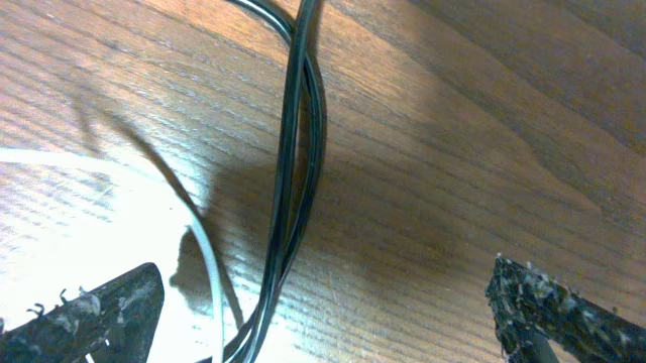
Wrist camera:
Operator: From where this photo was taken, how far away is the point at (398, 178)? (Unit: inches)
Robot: 4.1 inches.
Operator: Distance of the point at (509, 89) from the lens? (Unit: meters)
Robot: 0.102 meters.
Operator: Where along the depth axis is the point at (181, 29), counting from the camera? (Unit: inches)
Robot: 3.8 inches.
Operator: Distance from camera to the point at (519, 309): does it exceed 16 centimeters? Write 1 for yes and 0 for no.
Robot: 0
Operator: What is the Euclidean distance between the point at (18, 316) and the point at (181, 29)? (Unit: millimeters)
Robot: 105 millimeters.
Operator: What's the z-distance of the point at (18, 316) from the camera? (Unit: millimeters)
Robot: 104 millimeters.
